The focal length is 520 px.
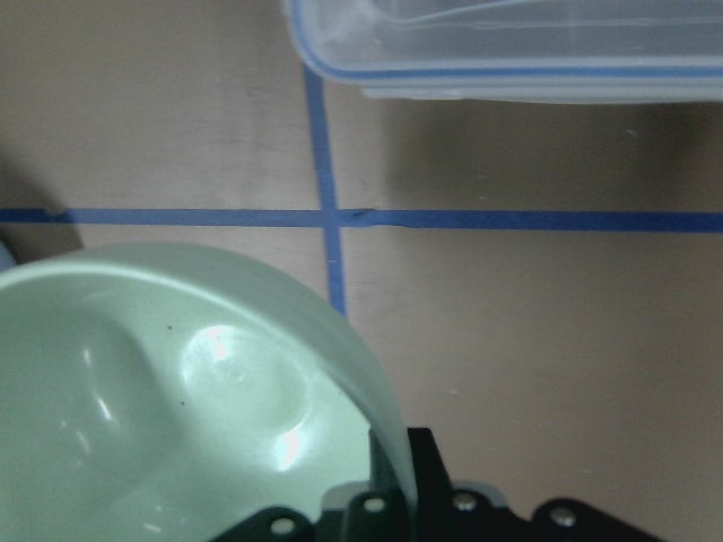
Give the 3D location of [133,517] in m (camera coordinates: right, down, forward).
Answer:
(-0.075, 0.081, 0.172)

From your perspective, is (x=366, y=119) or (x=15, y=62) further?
(x=15, y=62)

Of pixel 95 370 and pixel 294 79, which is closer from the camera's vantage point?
pixel 95 370

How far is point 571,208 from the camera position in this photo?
0.839ft

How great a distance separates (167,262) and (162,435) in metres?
0.085

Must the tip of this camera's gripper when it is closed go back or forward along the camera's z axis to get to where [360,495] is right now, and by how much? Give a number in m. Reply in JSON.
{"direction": "back", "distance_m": 0.044}

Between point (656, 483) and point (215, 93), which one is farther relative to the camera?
point (656, 483)

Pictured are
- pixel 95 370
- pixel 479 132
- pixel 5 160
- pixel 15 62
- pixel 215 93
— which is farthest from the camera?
pixel 5 160

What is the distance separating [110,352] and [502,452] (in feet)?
0.795

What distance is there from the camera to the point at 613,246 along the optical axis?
25.7cm

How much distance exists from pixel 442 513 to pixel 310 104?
0.696ft

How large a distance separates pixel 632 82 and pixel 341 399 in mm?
134

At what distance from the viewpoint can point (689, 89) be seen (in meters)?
0.162

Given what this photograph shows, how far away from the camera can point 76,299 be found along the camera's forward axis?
5.89 inches

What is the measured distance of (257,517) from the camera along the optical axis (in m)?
0.107

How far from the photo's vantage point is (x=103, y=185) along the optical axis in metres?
0.315

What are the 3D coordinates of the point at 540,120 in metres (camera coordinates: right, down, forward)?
(0.083, -0.071, 0.244)

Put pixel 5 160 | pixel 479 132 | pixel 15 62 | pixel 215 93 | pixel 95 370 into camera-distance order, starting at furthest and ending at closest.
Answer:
pixel 5 160 → pixel 15 62 → pixel 215 93 → pixel 479 132 → pixel 95 370

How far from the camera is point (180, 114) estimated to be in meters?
0.285

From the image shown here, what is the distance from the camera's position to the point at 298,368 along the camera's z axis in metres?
0.170

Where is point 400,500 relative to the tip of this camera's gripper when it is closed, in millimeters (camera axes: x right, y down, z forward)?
(-4, -7, -45)

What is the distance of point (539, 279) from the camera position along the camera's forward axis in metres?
0.273

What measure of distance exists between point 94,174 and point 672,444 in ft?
1.210

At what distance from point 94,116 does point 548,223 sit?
256 mm

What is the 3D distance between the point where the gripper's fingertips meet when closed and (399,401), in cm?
16.6

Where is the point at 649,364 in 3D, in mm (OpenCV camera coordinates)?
(151, 48, 276)

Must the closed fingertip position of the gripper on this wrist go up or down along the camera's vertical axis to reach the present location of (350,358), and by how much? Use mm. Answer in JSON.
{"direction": "up", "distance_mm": 37}
